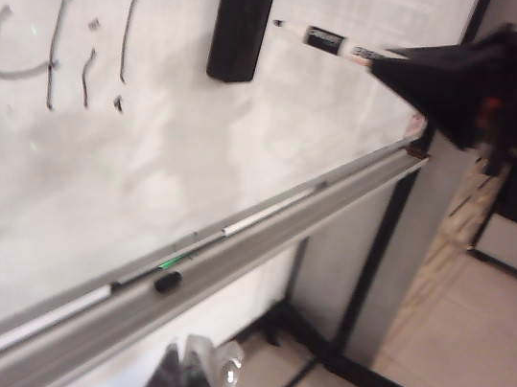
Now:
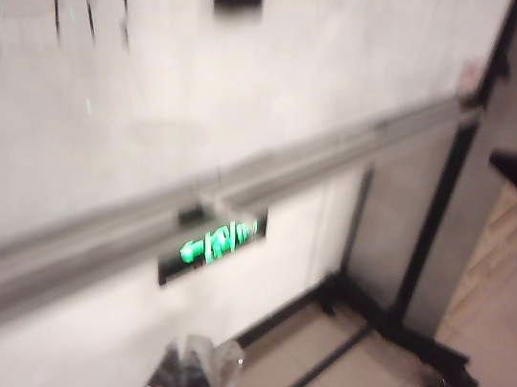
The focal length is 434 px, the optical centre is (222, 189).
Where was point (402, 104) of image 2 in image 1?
[358, 156]
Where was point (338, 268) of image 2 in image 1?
[282, 297]
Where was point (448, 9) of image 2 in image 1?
hidden
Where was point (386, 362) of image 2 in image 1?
out of view
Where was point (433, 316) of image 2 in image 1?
[371, 347]
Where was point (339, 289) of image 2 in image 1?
[284, 320]
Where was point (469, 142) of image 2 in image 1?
[410, 186]
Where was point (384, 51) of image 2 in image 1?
[348, 111]
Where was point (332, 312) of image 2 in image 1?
[277, 343]
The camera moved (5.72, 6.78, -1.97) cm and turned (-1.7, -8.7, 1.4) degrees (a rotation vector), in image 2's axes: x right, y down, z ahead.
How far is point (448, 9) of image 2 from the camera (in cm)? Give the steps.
Match in image 1: hidden, so can't triangulate
Estimated depth ≈ 81.4 cm
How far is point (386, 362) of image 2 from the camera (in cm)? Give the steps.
Match in image 1: out of view, so can't triangulate
Estimated depth ≈ 154.4 cm
